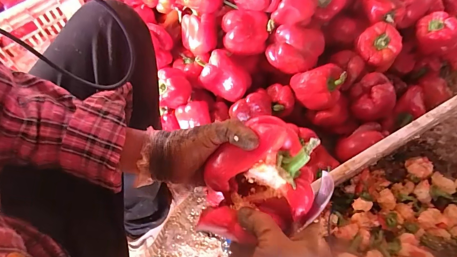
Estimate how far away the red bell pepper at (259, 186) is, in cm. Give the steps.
Opposite edges: (251, 118), (251, 242)
Physical span ≈ 12.8 cm
Span in pixels = 242 - 118 = 124 px
Focal length ≈ 300 px
Distance from the camera = focal length · physical span / span in pixels = 300 · 12.8 / 124 = 31.0 cm
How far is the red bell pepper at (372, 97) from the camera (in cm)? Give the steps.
Opposite edges: (373, 71), (373, 121)
Physical span ≈ 11.3 cm
Span in pixels = 121 - 71 = 50 px
Distance from the camera = focal length · physical span / span in pixels = 300 · 11.3 / 50 = 67.8 cm
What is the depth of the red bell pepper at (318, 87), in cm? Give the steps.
Opposite edges: (290, 79), (345, 79)
Physical span ≈ 12.2 cm
Span in pixels = 345 - 290 = 55 px
Distance from the camera = focal length · physical span / span in pixels = 300 · 12.2 / 55 = 66.5 cm
